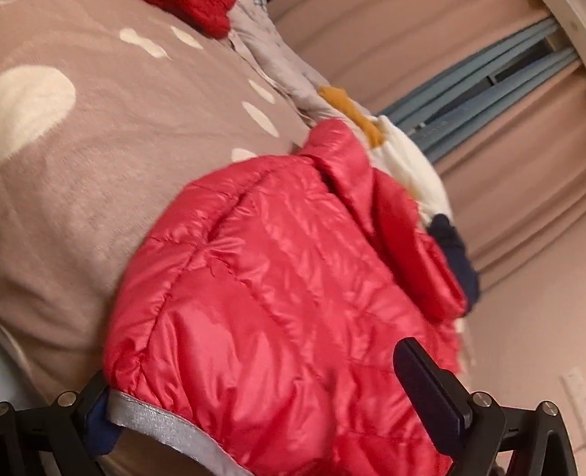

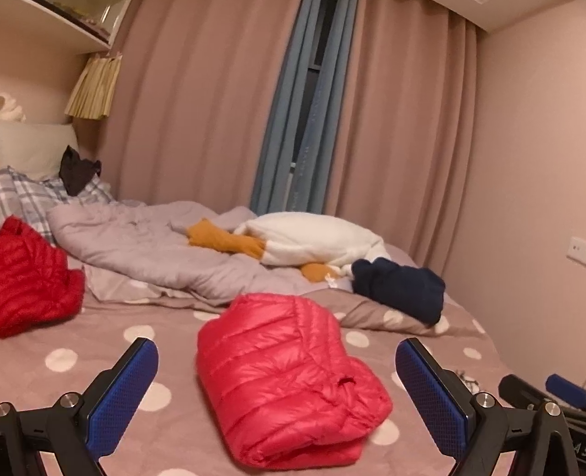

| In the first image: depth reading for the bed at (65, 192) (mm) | 81 |
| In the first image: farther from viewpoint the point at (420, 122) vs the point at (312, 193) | point at (420, 122) |
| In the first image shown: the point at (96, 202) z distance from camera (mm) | 91 |
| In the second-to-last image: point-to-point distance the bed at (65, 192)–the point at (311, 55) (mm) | 1542 |
